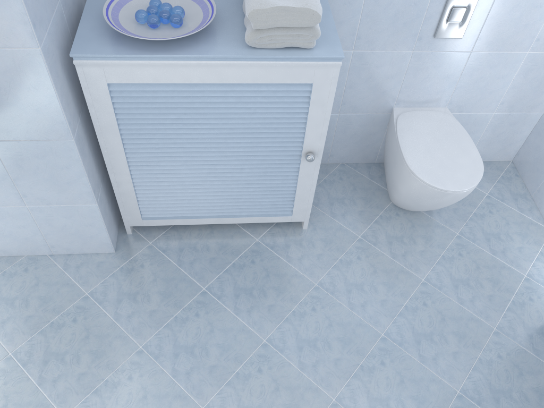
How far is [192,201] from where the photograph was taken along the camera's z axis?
195cm

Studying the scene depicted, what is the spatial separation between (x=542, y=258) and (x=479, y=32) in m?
1.05

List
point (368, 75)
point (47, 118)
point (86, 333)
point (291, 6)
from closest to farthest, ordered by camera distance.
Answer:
point (291, 6) < point (47, 118) < point (86, 333) < point (368, 75)

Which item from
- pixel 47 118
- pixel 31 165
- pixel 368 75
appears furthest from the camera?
pixel 368 75

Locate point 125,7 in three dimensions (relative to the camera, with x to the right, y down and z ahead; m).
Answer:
(-0.47, -0.62, 1.50)

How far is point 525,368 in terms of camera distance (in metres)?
1.82

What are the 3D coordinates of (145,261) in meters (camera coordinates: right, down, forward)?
(-0.54, 0.24, 2.01)

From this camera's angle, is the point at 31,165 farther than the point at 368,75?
No

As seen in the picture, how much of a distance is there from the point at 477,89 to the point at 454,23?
1.32ft

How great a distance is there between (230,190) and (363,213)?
0.70 meters

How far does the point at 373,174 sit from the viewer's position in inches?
95.0

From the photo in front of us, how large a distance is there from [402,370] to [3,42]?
1688 mm

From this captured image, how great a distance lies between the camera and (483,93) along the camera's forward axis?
215 cm

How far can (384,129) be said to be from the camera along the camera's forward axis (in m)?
2.28

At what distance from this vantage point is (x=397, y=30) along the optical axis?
1.86 m

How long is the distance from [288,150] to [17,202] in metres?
1.01

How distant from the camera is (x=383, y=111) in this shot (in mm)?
2190

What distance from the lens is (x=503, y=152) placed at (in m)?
2.48

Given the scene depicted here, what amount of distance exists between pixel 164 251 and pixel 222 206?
0.32 m

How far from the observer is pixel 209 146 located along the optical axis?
5.66ft

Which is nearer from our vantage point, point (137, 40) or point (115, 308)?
point (137, 40)

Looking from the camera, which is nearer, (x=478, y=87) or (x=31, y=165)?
(x=31, y=165)

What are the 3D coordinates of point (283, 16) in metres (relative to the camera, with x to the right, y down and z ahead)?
(0.03, -0.54, 1.34)
